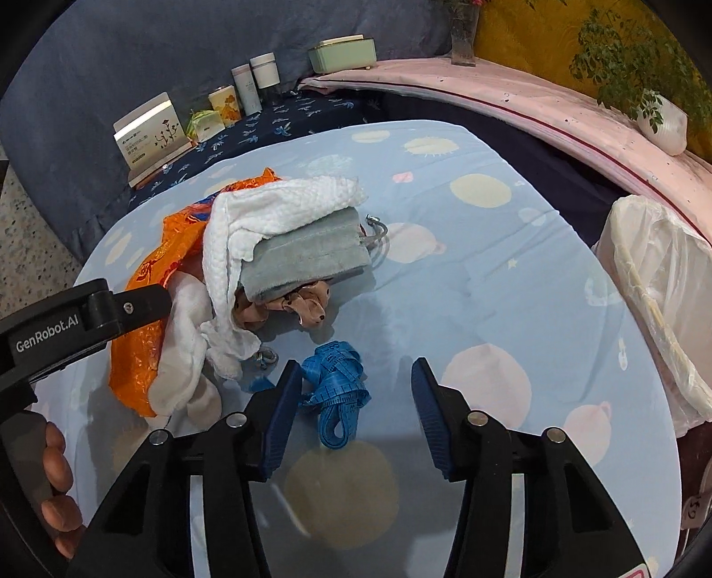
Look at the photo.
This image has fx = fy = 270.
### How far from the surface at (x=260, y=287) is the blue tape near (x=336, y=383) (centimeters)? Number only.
5.7

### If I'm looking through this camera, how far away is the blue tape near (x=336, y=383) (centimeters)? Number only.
11.6

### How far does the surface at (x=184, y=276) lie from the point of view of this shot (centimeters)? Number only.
14.6

